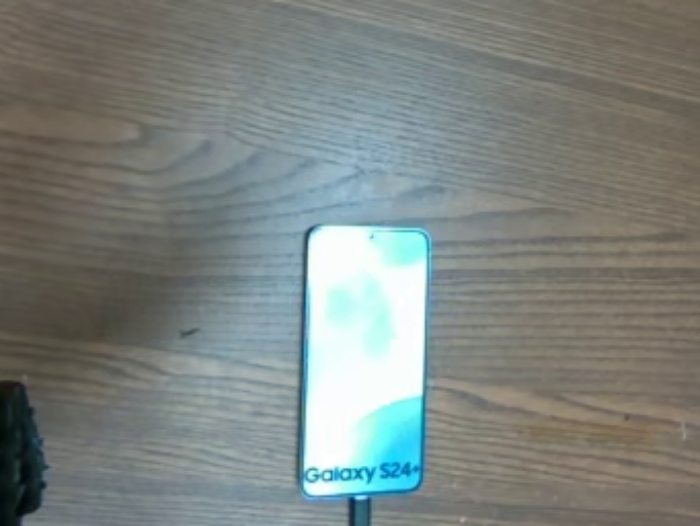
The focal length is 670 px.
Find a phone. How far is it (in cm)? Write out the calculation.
Pixel: (368, 261)
Endpoints: (360, 495), (368, 226)
Size in the image = √((368 − 360)² + (495 − 226)²) = 269 px
True size ≈ 15.7 cm
Distance from the camera = focal length × true size / size in the image = 670 × 15.7 / 269 = 39.1 cm
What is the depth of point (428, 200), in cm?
41.7
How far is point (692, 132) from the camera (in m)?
0.473
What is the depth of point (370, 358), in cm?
39.4
